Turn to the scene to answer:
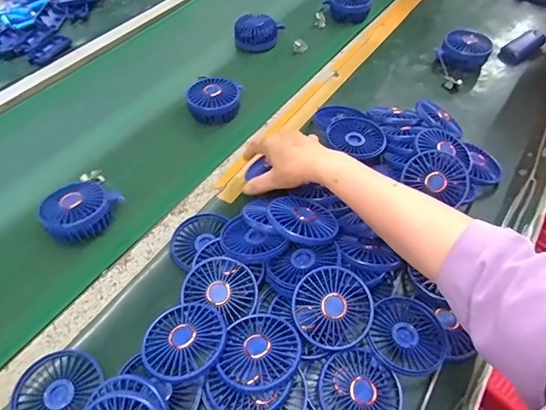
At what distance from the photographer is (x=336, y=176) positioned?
0.481 metres

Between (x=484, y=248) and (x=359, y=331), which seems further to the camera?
(x=359, y=331)

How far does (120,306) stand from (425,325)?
1.163ft

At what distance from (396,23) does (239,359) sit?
74.6 centimetres

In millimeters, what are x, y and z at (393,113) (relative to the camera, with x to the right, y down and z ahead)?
(186, -142, 678)

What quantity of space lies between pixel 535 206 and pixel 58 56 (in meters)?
0.882

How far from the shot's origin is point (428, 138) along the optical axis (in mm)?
617

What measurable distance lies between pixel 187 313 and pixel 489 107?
24.23 inches

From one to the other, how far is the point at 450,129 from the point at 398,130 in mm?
85

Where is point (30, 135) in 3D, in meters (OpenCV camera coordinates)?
(-0.471, -0.136, 0.850)

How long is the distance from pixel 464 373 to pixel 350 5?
72.8cm

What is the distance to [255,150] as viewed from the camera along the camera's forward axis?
0.572 metres

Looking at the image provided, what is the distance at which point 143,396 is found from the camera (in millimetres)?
407

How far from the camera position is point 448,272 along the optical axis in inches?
16.89

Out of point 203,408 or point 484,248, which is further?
point 203,408

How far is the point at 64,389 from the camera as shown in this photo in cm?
45.3

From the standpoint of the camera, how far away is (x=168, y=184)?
948mm

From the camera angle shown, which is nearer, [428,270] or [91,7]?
[428,270]

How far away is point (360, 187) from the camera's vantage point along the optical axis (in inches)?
18.58

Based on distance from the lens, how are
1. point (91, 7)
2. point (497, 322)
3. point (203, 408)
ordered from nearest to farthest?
point (497, 322) < point (203, 408) < point (91, 7)

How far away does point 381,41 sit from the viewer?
844mm

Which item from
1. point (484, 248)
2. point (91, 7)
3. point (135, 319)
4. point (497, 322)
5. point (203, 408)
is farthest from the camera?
point (91, 7)

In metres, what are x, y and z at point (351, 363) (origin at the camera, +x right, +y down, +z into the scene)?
(0.082, 0.167, 0.462)
